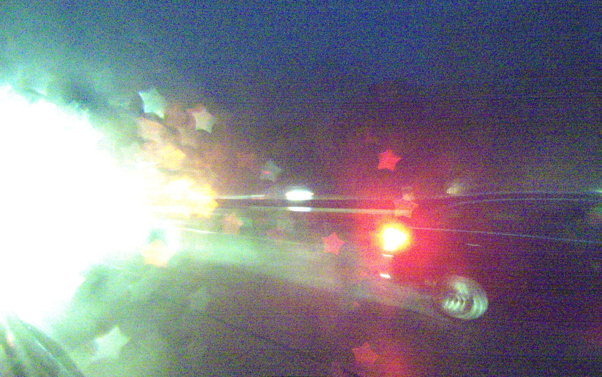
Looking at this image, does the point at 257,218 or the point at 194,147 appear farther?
the point at 194,147

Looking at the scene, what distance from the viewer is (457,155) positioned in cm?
2526

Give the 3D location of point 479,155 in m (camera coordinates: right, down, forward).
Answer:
(13.85, -2.36, 23.66)

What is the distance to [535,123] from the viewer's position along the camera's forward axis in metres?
23.1

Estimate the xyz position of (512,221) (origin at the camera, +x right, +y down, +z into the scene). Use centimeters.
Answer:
(224, 35, 324)

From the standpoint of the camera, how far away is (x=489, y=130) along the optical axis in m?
23.0

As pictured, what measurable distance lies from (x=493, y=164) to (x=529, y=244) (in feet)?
88.5

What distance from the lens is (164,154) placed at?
58.8m

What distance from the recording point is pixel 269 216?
10.4 m

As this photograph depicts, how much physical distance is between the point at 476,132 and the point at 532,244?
23.7 meters

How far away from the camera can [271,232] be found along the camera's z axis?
1041 centimetres

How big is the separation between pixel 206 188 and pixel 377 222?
26.4m

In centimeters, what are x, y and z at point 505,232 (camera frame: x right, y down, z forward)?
(230, 48, 344)

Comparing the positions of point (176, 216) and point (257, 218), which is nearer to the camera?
point (257, 218)

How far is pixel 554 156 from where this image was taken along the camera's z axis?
22721 mm

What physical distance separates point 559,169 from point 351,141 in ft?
64.9

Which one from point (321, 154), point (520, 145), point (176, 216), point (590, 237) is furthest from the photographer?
point (321, 154)

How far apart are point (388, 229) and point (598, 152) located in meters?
24.2

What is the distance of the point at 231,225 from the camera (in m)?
12.1

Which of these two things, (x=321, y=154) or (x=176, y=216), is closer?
(x=176, y=216)

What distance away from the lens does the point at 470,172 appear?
27.2m

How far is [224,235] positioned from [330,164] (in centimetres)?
2631

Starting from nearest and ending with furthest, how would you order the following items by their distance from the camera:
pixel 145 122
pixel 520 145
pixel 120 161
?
pixel 520 145
pixel 145 122
pixel 120 161
